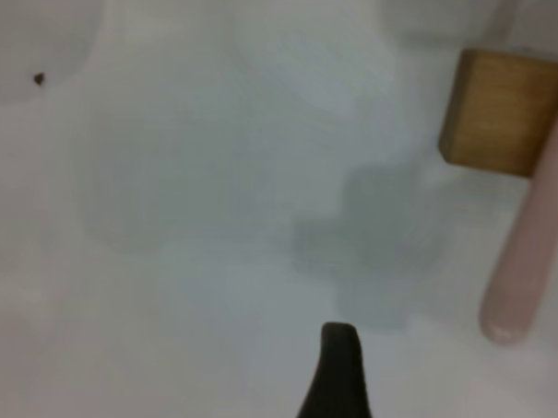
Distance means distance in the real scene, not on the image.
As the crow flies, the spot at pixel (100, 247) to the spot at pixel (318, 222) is 3.4 in.
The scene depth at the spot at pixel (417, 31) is 7.2 in.
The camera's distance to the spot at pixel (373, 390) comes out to 8.4 in.
